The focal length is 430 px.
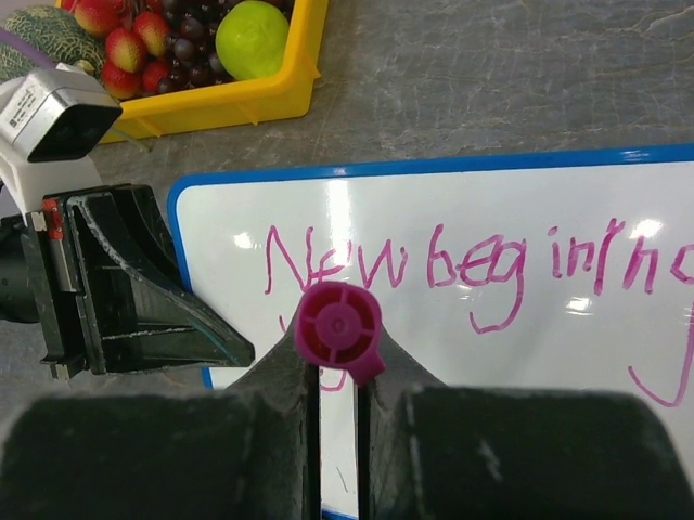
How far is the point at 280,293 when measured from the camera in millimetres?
221

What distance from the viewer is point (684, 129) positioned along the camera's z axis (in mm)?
281

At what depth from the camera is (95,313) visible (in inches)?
8.72

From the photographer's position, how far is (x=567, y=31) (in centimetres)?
33.4

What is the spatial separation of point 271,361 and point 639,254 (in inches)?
5.57

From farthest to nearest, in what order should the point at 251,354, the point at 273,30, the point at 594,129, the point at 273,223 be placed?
the point at 273,30 → the point at 594,129 → the point at 251,354 → the point at 273,223

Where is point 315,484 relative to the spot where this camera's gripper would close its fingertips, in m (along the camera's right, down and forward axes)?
(-0.004, 0.029, -0.061)

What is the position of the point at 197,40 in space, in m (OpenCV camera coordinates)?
(-0.147, -0.220, 0.419)

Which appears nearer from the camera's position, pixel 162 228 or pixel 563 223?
pixel 563 223

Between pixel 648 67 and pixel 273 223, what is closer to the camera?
pixel 273 223

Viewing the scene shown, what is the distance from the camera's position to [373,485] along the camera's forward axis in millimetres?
69

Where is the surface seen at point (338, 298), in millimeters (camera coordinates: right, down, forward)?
(-1, 7, 82)

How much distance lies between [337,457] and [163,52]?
1.398ft

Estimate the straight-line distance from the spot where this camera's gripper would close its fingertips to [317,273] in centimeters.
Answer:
6.2

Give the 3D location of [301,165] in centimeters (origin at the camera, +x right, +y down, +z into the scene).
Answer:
(-3.9, -8.7, 38.6)

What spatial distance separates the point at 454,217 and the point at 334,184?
55mm

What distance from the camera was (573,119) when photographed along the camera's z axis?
310 millimetres

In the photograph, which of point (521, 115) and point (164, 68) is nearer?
point (521, 115)

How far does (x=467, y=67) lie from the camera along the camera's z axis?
0.356m

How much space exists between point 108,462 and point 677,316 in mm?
189

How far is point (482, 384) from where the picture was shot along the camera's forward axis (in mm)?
194

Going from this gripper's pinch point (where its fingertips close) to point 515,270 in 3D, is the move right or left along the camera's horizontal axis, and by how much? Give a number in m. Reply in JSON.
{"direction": "right", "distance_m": 0.072}

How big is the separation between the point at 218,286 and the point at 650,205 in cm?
20.2

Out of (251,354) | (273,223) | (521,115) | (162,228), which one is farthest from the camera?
(521,115)

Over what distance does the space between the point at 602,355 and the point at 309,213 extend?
0.139 meters

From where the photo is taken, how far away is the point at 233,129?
43.0cm

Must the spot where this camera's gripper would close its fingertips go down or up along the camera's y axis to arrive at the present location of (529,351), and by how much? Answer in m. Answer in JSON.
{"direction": "down", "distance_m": 0.021}
